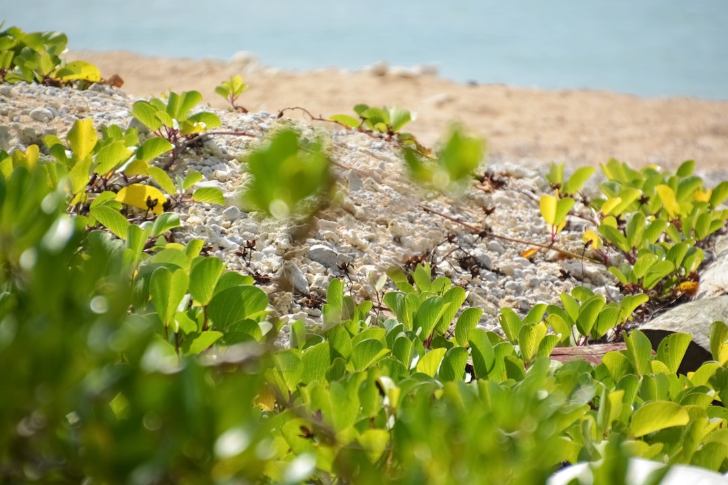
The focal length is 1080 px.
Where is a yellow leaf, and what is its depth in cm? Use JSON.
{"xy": [143, 197], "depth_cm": 149.4}
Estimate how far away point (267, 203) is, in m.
0.762
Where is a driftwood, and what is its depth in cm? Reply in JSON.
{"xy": [586, 351], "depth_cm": 135.7}
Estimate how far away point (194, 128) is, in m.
1.684
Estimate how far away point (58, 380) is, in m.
0.734
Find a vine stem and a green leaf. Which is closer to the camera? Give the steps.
Vine stem: at (505, 238), depth ≈ 176.9 cm
Green leaf: at (236, 305), depth ≈ 116.3 cm
Comparison: 116.3 < 176.9
Closer to the camera: green leaf
